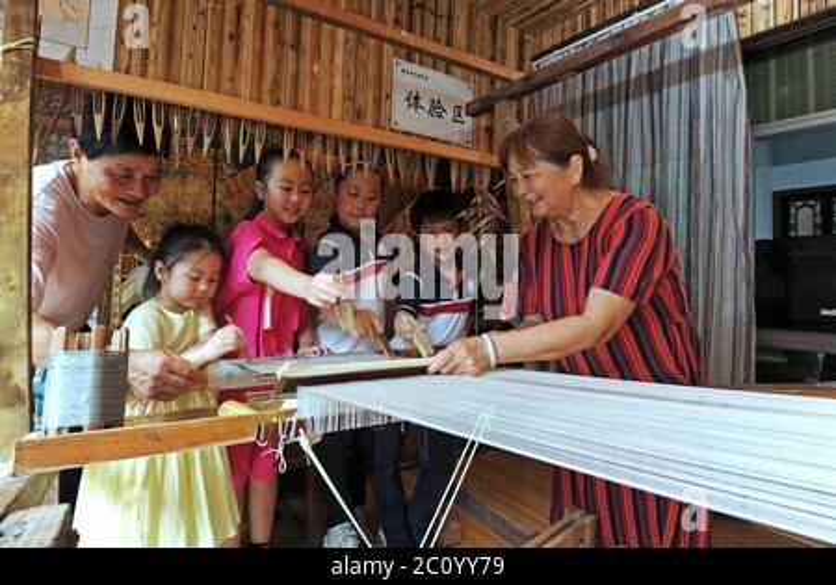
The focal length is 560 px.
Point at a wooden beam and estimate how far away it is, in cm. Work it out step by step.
Location: (248, 112)
Endpoints: (36, 67), (496, 160)
Apparent span = sqrt((496 - 36)^2 + (160 - 67)^2) = 469 px
True span ≈ 143.7 cm
Depth = focal length * true span / apparent span = 560 * 143.7 / 469 = 171.6 cm
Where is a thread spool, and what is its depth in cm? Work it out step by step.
Location: (86, 383)
Endpoints: (73, 431), (99, 327)
Apparent span = sqrt((99 - 73)^2 + (431 - 327)^2) = 107 px
True span ≈ 20.3 cm
Depth = focal length * true span / apparent span = 560 * 20.3 / 107 = 106.2 cm
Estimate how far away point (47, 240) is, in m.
1.714
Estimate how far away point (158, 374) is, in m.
1.412
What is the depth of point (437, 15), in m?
2.682
